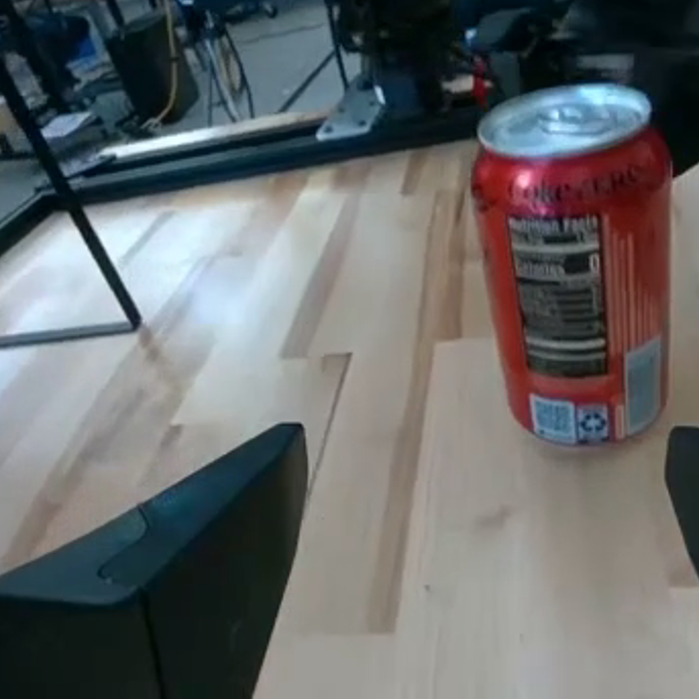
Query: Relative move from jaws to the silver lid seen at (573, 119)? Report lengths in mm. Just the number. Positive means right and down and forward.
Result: (+35, -50, +118)
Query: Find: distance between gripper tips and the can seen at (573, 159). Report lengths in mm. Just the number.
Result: 110
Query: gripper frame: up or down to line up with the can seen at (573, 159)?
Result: up
